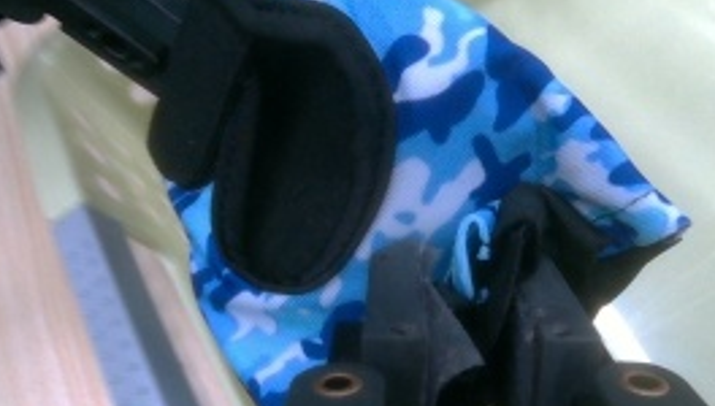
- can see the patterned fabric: YES.
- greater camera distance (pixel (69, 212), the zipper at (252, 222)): Not found.
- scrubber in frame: NO.
